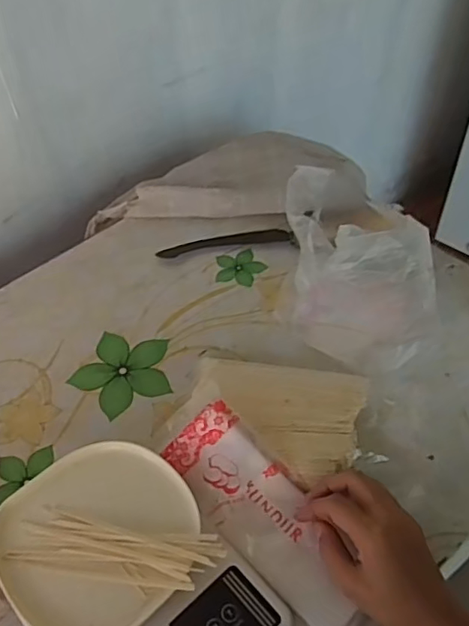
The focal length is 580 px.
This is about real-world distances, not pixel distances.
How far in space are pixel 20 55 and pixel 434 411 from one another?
2.164ft

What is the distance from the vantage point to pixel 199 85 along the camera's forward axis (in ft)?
3.231

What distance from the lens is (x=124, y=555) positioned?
0.432m

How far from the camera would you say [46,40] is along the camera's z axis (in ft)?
2.562

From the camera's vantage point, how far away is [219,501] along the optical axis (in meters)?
0.472

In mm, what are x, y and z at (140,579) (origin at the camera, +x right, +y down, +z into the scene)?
(-73, 206, 424)

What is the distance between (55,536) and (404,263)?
0.374 meters

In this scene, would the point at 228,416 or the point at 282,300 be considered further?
the point at 282,300

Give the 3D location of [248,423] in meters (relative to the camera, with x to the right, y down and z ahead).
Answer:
(0.010, 0.101, 0.507)

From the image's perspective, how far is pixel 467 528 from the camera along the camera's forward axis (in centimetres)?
47.9

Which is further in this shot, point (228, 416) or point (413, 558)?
point (228, 416)

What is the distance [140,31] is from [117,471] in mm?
666

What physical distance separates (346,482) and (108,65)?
0.686 metres

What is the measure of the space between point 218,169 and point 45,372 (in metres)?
0.350

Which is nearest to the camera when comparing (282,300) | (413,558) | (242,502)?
(413,558)

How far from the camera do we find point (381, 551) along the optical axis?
411 mm

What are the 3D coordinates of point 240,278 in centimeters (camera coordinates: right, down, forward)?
(0.4, -3.5, 69.1)

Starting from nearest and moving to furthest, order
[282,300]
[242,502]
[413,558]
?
[413,558]
[242,502]
[282,300]

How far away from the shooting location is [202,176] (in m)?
0.775

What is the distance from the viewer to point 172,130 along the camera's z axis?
990 millimetres

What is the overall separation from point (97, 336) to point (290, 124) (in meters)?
0.682

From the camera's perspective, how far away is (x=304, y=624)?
0.435 m
